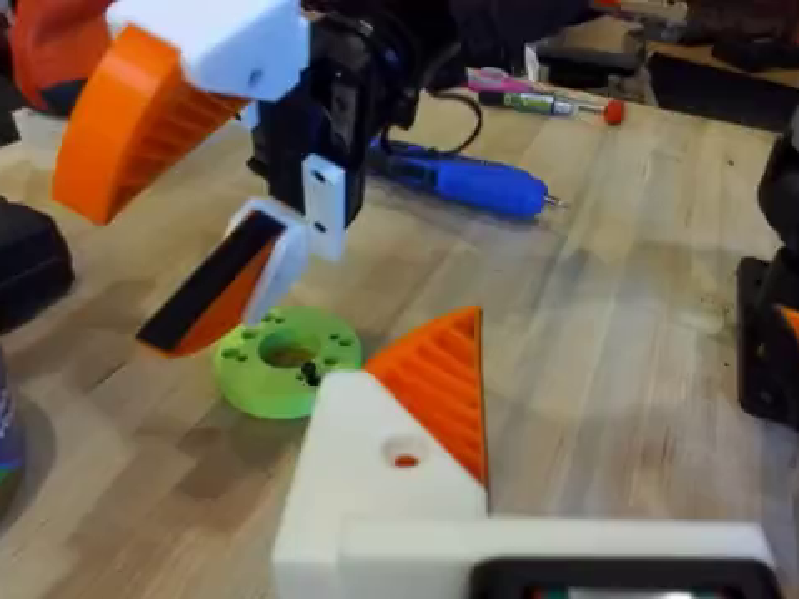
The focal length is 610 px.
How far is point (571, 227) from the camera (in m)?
0.580
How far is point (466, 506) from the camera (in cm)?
11.9
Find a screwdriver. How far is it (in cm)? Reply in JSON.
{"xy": [496, 188], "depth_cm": 55.6}
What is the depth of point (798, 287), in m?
0.424
